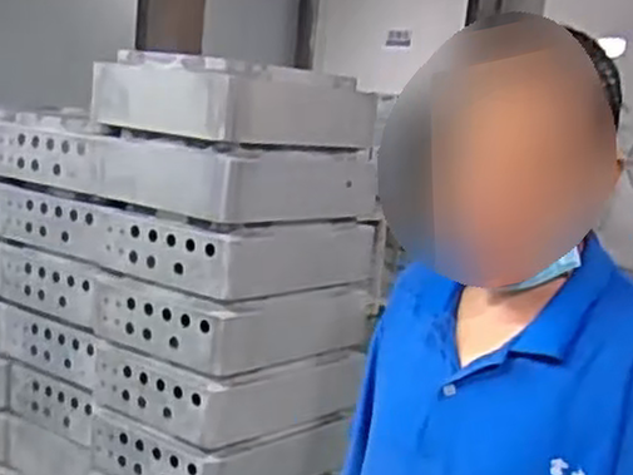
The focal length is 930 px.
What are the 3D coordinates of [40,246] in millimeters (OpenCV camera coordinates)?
(-567, 18, 1912)

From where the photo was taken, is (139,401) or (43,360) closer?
(139,401)

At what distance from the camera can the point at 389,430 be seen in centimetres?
99.1

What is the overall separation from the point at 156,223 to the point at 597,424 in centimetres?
103.5

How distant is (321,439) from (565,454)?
1011mm

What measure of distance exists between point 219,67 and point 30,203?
1.929ft

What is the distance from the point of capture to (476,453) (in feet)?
2.868

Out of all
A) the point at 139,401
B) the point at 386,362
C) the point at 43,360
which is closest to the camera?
the point at 386,362

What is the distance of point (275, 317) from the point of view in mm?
1693

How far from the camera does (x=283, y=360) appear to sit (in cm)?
172.4

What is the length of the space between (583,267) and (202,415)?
91.4 cm

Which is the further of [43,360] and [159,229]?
[43,360]

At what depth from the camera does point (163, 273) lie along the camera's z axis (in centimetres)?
167.7

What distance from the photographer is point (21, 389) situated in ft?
6.598

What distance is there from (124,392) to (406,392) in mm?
910

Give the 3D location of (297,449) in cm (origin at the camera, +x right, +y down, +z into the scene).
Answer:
(-3.6, 40.8, 176.8)

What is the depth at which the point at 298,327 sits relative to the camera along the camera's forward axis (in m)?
1.734

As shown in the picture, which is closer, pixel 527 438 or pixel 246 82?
pixel 527 438

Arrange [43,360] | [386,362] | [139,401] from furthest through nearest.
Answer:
[43,360] → [139,401] → [386,362]

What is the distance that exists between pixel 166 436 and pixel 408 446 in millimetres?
835

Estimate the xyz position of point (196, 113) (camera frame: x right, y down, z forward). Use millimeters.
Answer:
(-200, -205, 1561)

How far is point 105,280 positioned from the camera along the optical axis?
1.779 metres

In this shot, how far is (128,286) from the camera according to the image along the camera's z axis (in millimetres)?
1743
